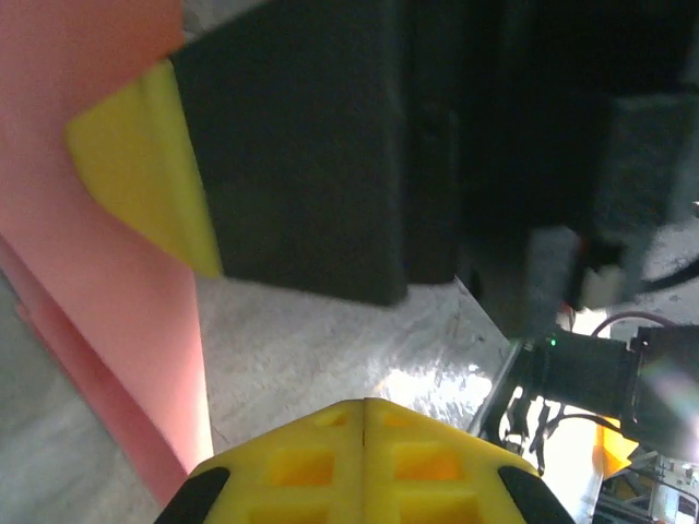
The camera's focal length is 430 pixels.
TCP correction for the paper at (x=98, y=284) (centimetres; use signs: + is right and up): [-6.3, 2.3]
